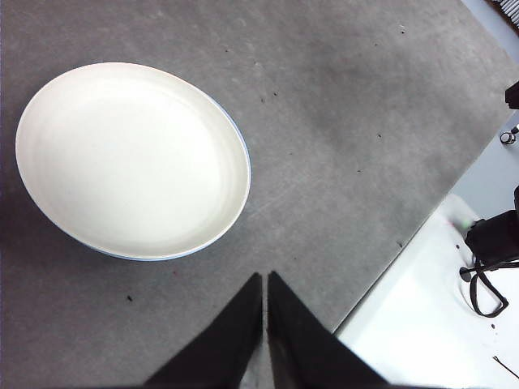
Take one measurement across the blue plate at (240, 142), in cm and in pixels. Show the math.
Actual size ≈ 20.1 cm
Opposite edges: (25, 108), (239, 215)
Size in pixels = √((239 − 25)² + (215 − 108)²) = 239 px
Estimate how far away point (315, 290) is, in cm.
39.1
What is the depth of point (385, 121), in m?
0.551
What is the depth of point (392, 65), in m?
0.617
